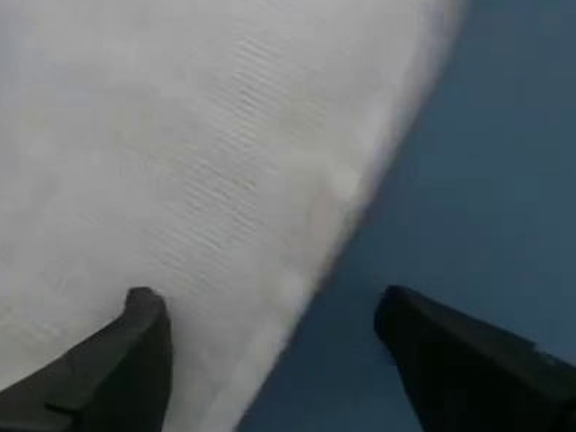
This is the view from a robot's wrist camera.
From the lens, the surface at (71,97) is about 104 millimetres away.
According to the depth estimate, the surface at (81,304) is 102 millimetres from the camera.
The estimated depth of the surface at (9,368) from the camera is 99 millimetres.
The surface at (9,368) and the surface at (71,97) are 63 millimetres apart.
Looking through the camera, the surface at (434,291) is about 116 millimetres away.
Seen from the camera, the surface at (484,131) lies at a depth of 120 millimetres.
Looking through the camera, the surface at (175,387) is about 105 millimetres away.
